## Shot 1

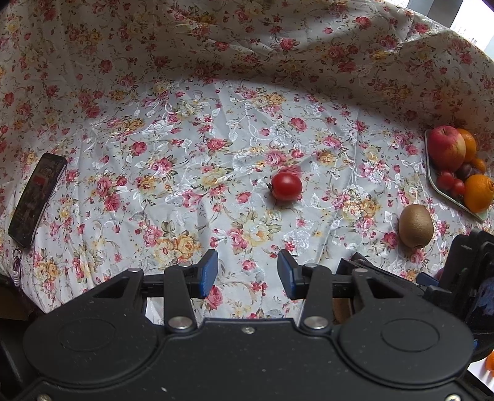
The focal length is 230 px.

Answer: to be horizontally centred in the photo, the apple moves left.
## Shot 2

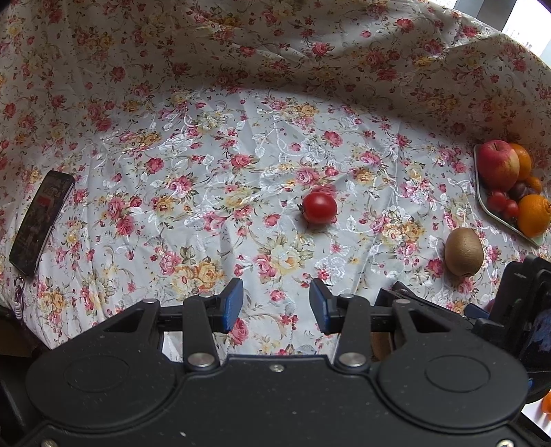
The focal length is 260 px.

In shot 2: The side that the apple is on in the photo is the right.
